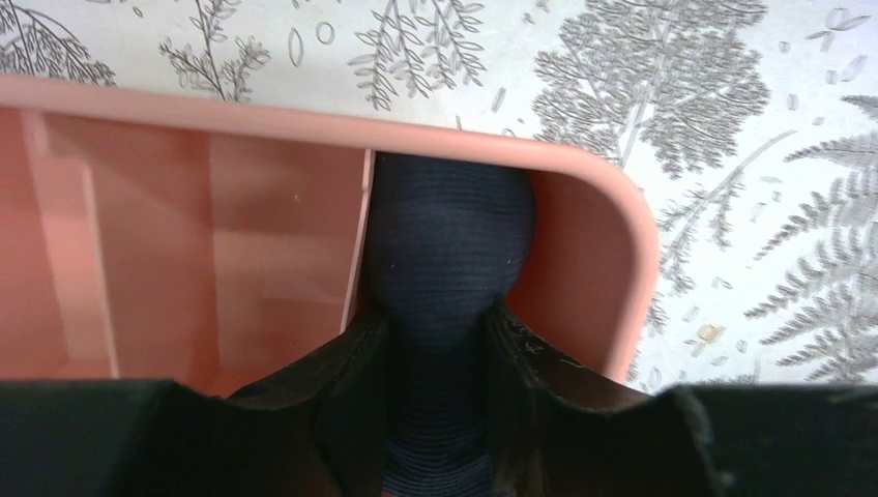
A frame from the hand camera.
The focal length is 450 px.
hand lined up w/ the navy cloth at (452, 211) to within 2 cm? -> no
